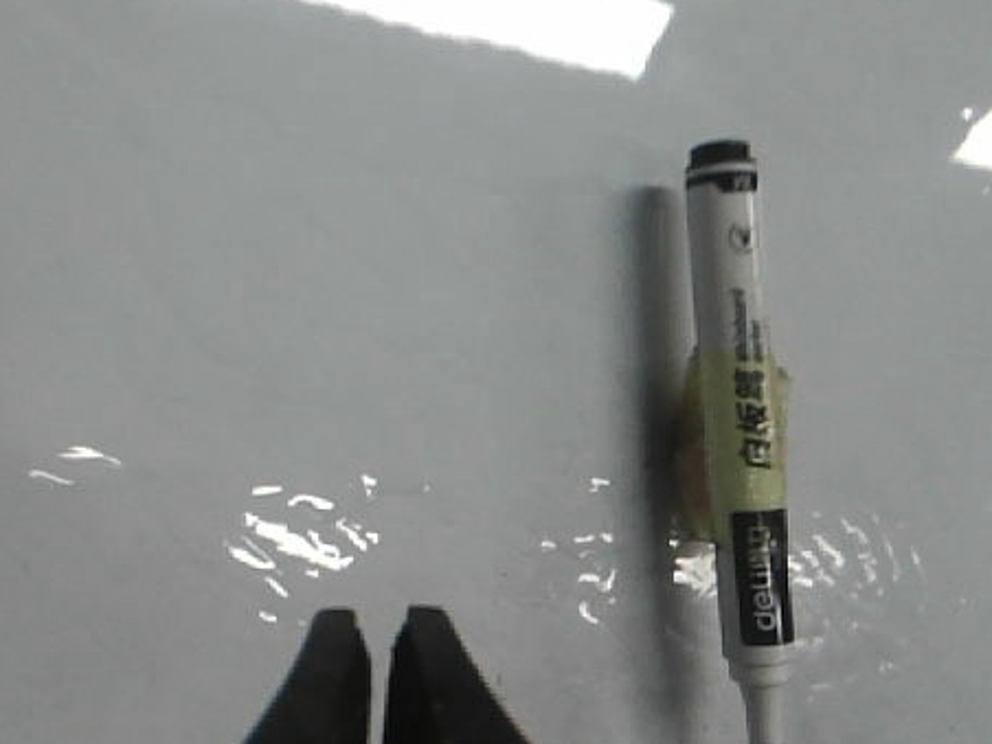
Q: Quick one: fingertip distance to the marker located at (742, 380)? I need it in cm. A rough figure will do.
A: 14
